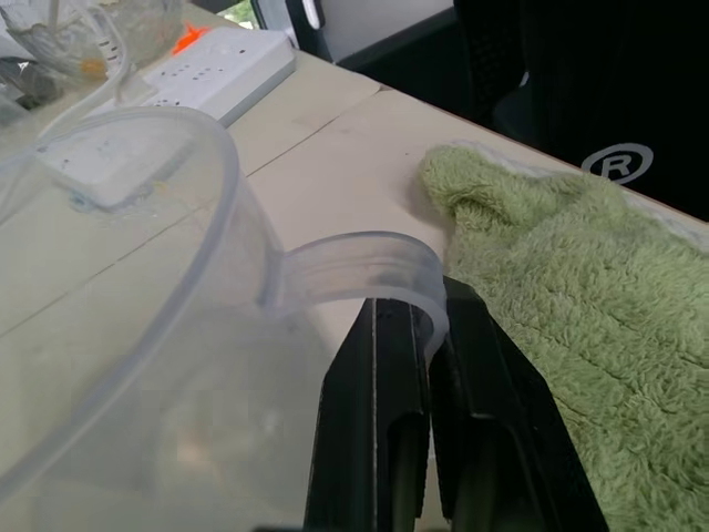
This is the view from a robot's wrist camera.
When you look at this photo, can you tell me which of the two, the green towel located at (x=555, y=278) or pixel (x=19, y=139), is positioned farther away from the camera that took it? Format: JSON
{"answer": "pixel (x=19, y=139)"}

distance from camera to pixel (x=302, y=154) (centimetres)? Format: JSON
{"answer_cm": 25.9}

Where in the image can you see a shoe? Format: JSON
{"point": null}

